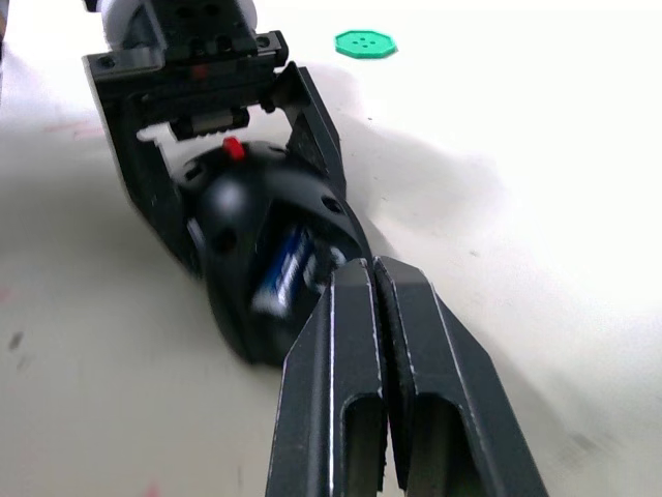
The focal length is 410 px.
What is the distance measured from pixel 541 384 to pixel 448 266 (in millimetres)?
59

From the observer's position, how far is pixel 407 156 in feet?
0.77

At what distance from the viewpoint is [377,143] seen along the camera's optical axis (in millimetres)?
242

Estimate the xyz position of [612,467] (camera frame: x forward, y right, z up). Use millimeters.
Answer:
(124, 87, -70)

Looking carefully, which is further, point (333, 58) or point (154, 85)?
point (333, 58)

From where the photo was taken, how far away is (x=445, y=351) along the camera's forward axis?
0.06m

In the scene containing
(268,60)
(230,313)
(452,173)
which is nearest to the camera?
(230,313)

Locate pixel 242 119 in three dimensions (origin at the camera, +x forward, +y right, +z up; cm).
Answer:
(20.4, -4.4, 6.1)

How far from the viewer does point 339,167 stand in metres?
0.18

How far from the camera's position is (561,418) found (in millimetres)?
133

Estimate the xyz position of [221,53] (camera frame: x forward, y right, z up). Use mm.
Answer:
(161, -43, 75)

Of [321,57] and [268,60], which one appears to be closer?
[268,60]

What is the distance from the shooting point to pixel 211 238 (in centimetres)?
14.6

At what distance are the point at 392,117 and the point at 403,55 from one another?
0.11 meters

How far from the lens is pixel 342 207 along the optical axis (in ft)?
0.53

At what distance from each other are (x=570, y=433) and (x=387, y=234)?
104 mm

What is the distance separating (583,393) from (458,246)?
7.6 centimetres

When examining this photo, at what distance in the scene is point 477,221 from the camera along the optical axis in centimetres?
20.0

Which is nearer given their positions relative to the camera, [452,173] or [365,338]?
[365,338]

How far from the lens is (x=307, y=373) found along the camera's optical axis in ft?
0.20

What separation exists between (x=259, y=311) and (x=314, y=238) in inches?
1.28

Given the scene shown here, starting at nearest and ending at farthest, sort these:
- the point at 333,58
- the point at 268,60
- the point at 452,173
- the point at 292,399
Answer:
the point at 292,399 → the point at 268,60 → the point at 452,173 → the point at 333,58

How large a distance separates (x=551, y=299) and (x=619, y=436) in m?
0.05
